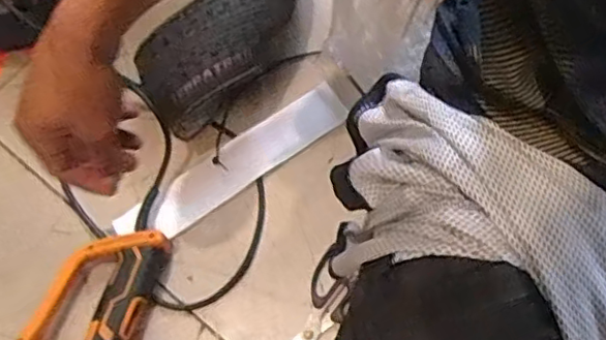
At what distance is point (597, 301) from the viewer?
37.2 cm

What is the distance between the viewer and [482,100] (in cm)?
42.1

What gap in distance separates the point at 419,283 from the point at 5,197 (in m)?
0.57

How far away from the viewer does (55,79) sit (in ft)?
1.45

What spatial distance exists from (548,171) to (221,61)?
1.287 feet

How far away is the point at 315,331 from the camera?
68.4 cm

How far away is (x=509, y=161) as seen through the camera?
0.39m

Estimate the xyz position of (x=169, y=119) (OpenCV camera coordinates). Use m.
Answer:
(-0.141, -0.053, 0.692)

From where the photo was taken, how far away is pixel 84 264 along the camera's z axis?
0.71m

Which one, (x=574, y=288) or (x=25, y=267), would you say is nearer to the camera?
(x=574, y=288)

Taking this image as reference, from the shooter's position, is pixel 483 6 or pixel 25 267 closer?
pixel 483 6

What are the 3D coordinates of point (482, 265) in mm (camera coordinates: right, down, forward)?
(109, 58, 370)

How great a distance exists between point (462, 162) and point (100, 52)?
252mm

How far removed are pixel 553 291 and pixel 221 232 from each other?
0.44 m

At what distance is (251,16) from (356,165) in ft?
1.05

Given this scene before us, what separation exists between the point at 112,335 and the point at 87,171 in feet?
0.72

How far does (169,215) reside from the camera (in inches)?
29.41

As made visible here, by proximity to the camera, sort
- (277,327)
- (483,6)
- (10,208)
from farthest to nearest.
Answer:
(10,208)
(277,327)
(483,6)

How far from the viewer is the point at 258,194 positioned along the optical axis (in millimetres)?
744

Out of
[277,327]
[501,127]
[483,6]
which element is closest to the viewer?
[483,6]

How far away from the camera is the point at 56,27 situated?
0.43 meters

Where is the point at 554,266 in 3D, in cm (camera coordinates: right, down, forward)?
(15.6, 5.9, 37.0)
